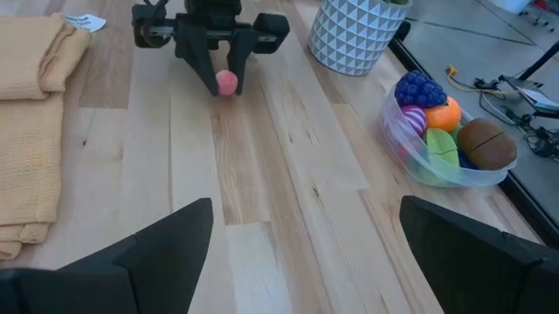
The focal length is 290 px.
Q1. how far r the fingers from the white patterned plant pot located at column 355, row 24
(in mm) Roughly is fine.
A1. That's about 390 millimetres.

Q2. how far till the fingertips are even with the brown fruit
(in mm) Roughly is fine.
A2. 226 millimetres.

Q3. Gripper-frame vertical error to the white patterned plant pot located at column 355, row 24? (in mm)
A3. It's 95 millimetres up in the gripper's frame.

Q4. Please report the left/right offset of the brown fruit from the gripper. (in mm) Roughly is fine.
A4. Estimate: 237 millimetres to the right.

